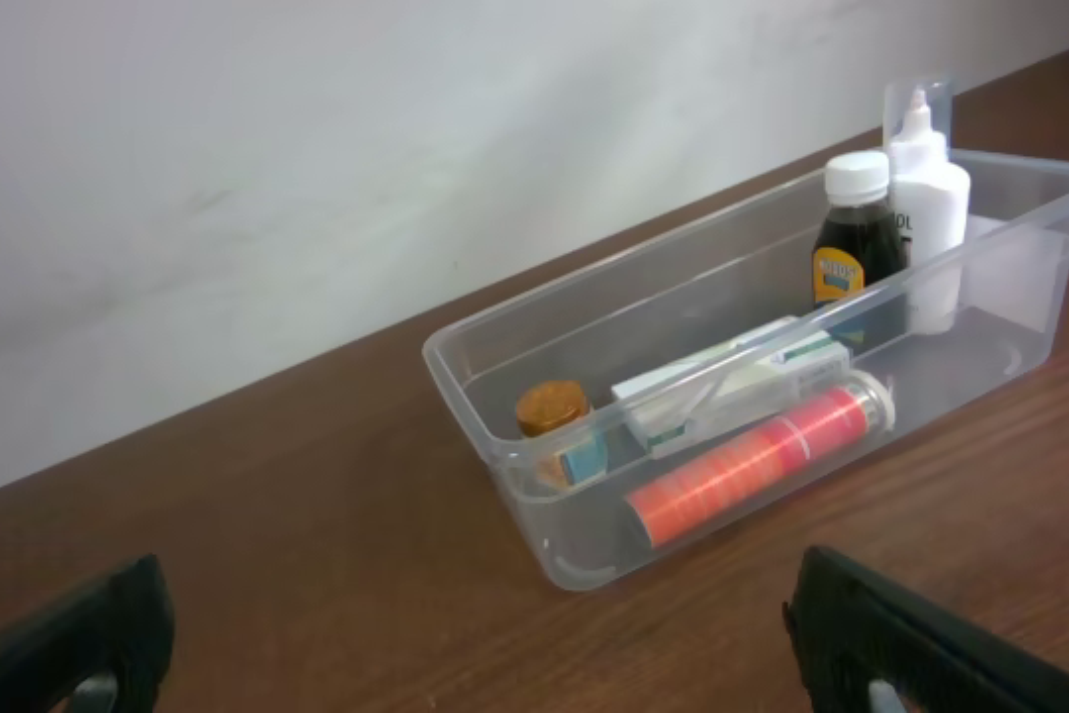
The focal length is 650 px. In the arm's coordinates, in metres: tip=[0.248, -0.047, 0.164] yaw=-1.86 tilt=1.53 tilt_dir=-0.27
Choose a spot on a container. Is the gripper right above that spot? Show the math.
Container: pixel (697, 286)
Spot straight below the gripper: below the picture
Error right in the picture ≈ 0.103 m
Error up in the picture ≈ 0.300 m
Picture right, in the arm's axes = (cos(yaw), sin(yaw)) = (cos(-1.86), sin(-1.86)) = (-0.285, -0.958)
Picture up, in the arm's axes = (-sin(yaw), cos(yaw)) = (0.958, -0.285)
Move = error right · picture right + error up · picture up = 0.103 · (-0.285, -0.958) + 0.300 · (0.958, -0.285) = (0.258, -0.184) m
Goal = tip + move = (0.248, -0.047) + (0.258, -0.184) = (0.506, -0.231) m
Distance to move = √(0.258² + (-0.184)²) = 0.317 m
Lined up (within 0.02 m)? 0.317 ≥ 0.02, so no
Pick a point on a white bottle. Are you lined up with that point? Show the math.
White bottle: pixel (927, 179)
Spot straight below the gripper: below the picture
Error right in the picture ≈ 0.226 m
Error up in the picture ≈ 0.282 m
Picture right, in the arm's axes = (cos(yaw), sin(yaw)) = (cos(-1.86), sin(-1.86)) = (-0.285, -0.958)
Picture up, in the arm's axes = (-sin(yaw), cos(yaw)) = (0.958, -0.285)
Move = error right · picture right + error up · picture up = 0.226 · (-0.285, -0.958) + 0.282 · (0.958, -0.285) = (0.206, -0.297) m
Goal = tip + move = (0.248, -0.047) + (0.206, -0.297) = (0.454, -0.344) m
Distance to move = √(0.206² + (-0.297)²) = 0.361 m
Lined up (within 0.02 m)? 0.361 ≥ 0.02, so no
